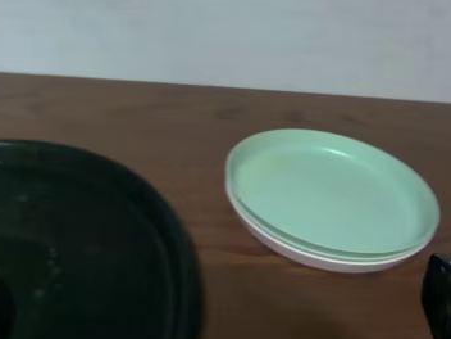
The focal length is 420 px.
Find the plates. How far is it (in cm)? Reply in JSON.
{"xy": [331, 189], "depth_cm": 40.0}
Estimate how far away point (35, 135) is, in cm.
46.6
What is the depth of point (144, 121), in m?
0.51
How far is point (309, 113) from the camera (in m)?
0.55
